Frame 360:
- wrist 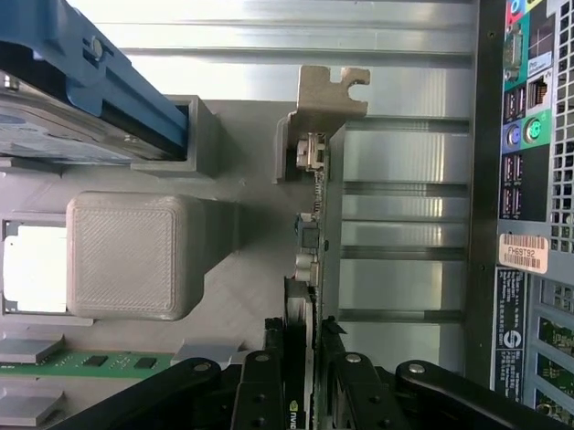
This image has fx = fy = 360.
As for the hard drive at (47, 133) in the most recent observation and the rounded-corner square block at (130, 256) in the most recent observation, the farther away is the hard drive.
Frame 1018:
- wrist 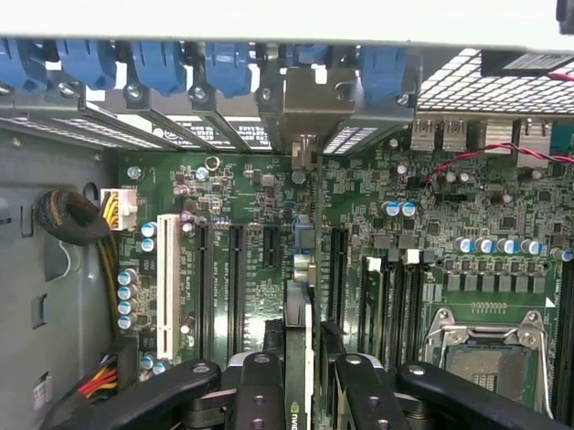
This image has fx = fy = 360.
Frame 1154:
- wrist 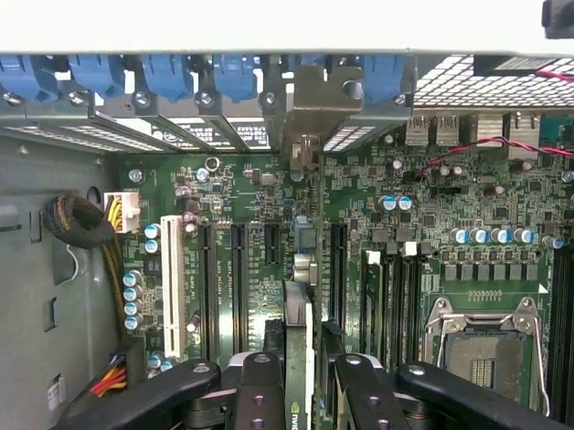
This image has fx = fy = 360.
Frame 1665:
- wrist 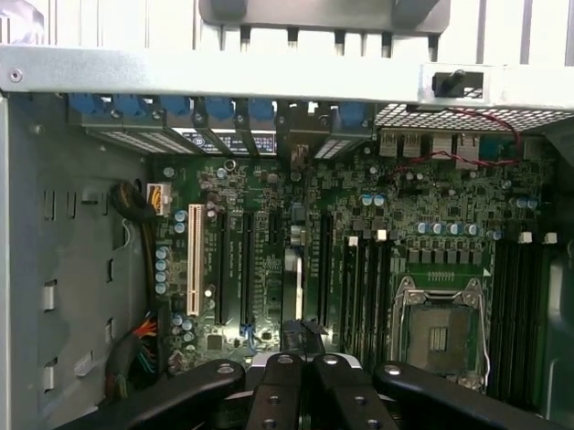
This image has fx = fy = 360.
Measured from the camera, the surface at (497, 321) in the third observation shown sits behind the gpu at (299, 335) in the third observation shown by 0.087 m.
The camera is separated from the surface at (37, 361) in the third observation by 0.158 m.
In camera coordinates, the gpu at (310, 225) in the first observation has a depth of 0.146 m.
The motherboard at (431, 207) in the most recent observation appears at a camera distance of 0.289 m.
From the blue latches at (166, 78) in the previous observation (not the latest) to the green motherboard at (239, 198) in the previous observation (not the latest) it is 0.127 m.
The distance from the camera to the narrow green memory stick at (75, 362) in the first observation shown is 0.202 m.
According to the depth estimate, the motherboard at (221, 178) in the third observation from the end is 0.218 m from the camera.
